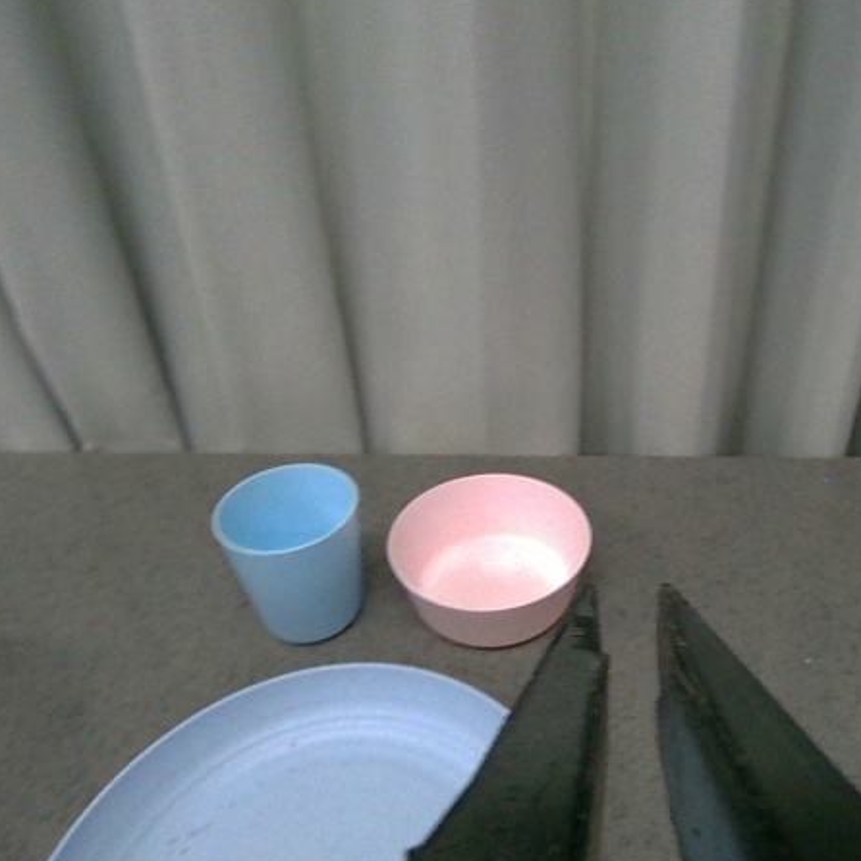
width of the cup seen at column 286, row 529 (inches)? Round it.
About 3 inches.
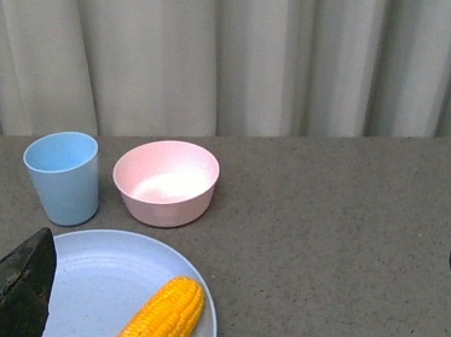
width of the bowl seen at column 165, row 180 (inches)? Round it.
About 5 inches.
